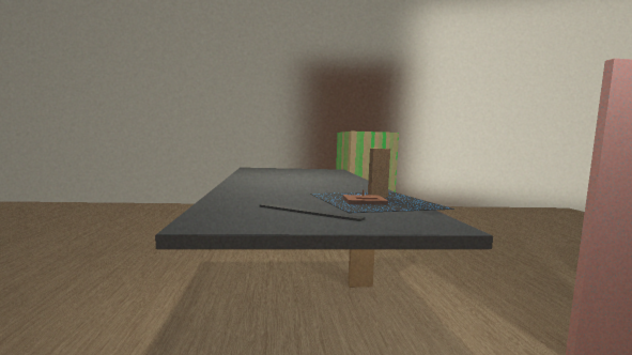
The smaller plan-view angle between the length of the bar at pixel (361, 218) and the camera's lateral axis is 30°.
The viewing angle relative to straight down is 84°.
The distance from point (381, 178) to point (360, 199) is 5.6 inches.
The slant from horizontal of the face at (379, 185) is 90°.
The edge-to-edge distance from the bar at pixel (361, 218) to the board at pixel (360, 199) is 5.7 inches.
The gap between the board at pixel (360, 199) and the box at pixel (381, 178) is 0.5 inches.
